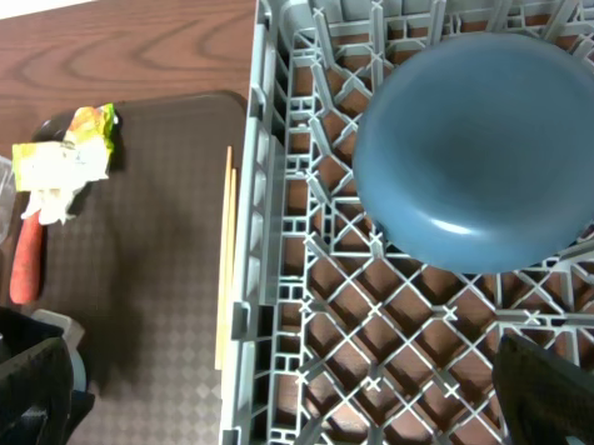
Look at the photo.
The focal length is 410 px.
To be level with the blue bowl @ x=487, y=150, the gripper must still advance 21cm.
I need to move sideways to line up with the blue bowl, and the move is 14cm to the right.
